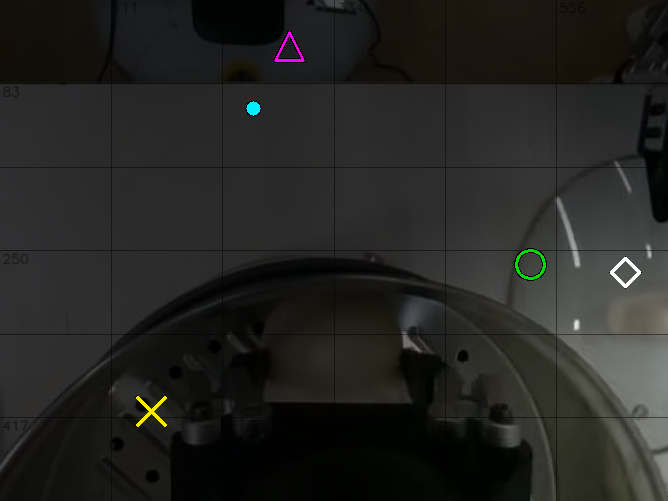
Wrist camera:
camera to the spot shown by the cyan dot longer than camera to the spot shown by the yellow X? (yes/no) yes
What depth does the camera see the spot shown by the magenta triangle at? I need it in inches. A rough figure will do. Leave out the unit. 36
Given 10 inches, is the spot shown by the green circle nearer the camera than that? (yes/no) no
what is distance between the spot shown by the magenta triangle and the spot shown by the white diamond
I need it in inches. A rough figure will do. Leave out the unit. 29
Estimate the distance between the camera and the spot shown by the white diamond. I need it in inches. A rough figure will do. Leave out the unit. 18
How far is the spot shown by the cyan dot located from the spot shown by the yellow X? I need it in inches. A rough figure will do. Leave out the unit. 10
